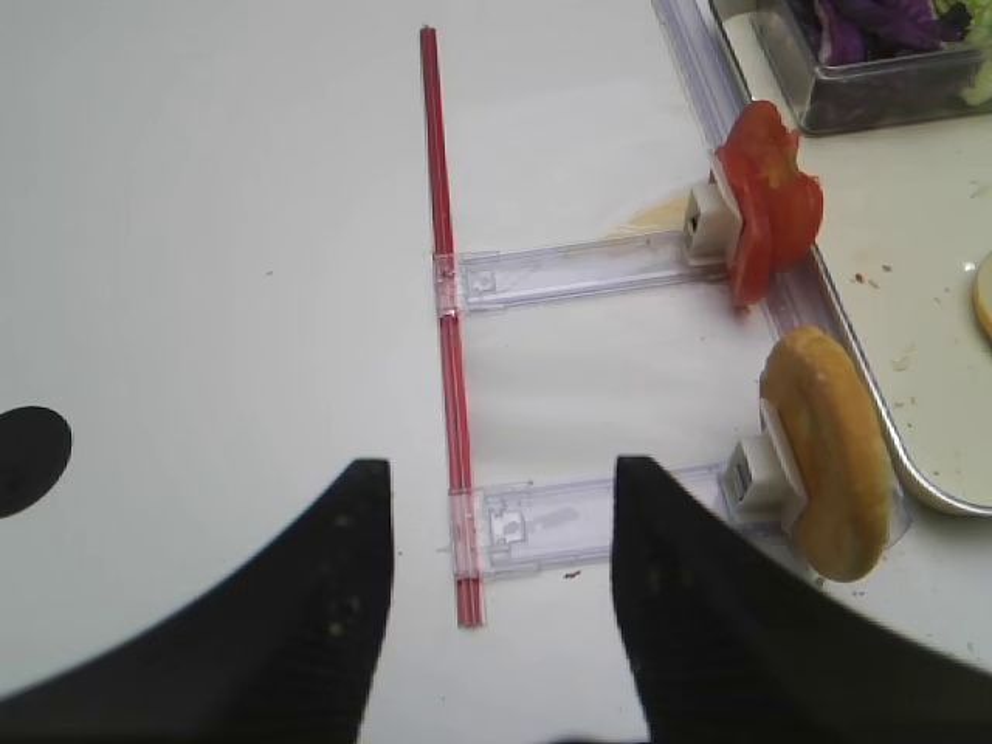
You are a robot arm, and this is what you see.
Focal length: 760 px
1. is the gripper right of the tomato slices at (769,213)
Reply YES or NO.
NO
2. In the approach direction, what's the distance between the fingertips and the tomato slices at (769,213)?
Looks like 25.3 cm.
